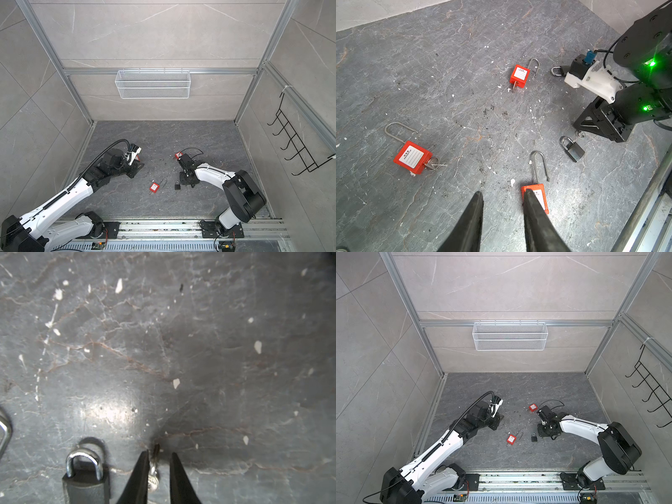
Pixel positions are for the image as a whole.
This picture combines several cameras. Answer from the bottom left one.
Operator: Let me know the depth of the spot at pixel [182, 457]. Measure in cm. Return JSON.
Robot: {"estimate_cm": 10.2}
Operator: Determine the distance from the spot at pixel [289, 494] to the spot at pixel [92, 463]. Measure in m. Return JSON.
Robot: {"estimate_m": 0.146}
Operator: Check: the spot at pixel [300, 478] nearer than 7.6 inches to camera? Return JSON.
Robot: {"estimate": true}
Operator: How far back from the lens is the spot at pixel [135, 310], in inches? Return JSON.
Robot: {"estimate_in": 3.2}
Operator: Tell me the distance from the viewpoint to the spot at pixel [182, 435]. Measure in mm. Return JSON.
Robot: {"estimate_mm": 98}
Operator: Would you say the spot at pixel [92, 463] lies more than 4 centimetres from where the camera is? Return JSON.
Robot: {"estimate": true}
